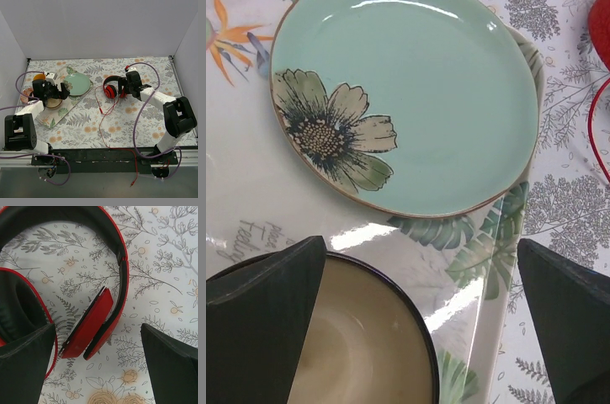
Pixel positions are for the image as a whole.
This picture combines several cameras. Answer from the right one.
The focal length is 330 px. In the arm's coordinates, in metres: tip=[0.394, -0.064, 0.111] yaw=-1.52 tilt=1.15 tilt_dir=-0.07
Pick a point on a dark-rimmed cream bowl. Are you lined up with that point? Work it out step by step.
Dark-rimmed cream bowl: at (362, 345)
Spot straight below the gripper: (389, 260)
Gap right in the image ≈ -0.018 m
Gap up in the image ≈ -0.052 m
Image right, in the arm's axes = (cos(yaw), sin(yaw)) = (cos(-1.52), sin(-1.52)) = (0.051, -0.999)
Image up, in the arm's axes = (-sin(yaw), cos(yaw)) = (0.999, 0.051)
Move = gap right × image right + gap up × image up = -0.018 × (0.051, -0.999) + (-0.052) × (0.999, 0.051) = (-0.053, 0.015) m
Target = tip + move = (0.394, -0.064) + (-0.053, 0.015) = (0.341, -0.049) m
Distance to move = √((-0.053)² + 0.015²) = 0.055 m
Lined up (within 0.02 m)? 0.055 ≥ 0.02, so no
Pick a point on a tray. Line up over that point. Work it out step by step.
Tray: at (421, 244)
Spot straight below the gripper: (389, 260)
Gap right in the image ≈ 0.023 m
Gap up in the image ≈ 0.012 m
Image right, in the arm's axes = (cos(yaw), sin(yaw)) = (cos(-1.52), sin(-1.52)) = (0.051, -0.999)
Image up, in the arm's axes = (-sin(yaw), cos(yaw)) = (0.999, 0.051)
Move = gap right × image right + gap up × image up = 0.023 × (0.051, -0.999) + 0.012 × (0.999, 0.051) = (0.013, -0.022) m
Target = tip + move = (0.394, -0.064) + (0.013, -0.022) = (0.407, -0.086) m
Distance to move = √(0.013² + (-0.022)²) = 0.026 m
Lined up to begin with (within 0.02 m)? 0.026 ≥ 0.02, so no
